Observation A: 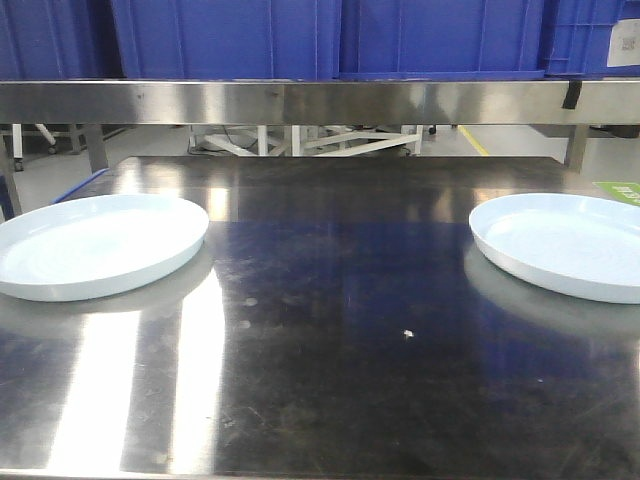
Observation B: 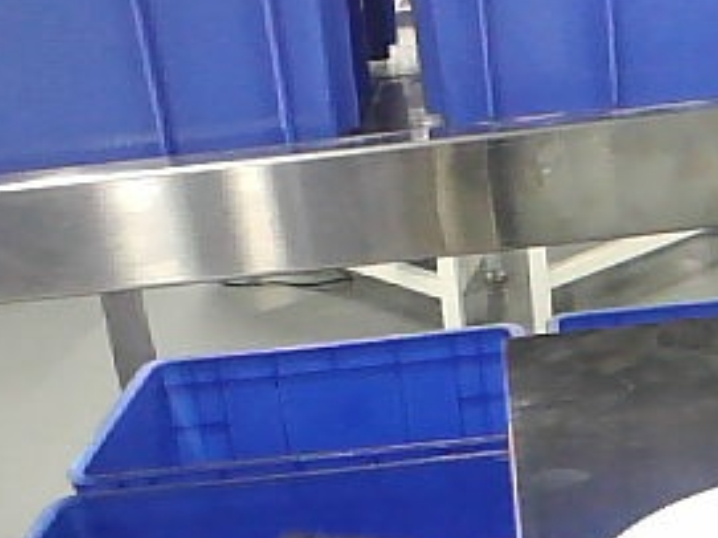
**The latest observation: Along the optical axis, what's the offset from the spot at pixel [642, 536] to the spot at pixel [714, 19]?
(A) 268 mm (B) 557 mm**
(A) 268 mm

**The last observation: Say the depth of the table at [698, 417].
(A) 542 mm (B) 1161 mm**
(A) 542 mm

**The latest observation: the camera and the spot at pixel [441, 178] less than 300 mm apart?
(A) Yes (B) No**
(B) No

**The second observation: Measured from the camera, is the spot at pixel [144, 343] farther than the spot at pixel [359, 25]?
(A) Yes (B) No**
(A) Yes

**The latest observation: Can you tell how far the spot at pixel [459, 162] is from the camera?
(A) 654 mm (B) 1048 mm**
(A) 654 mm

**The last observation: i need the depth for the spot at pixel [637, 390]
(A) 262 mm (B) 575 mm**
(B) 575 mm

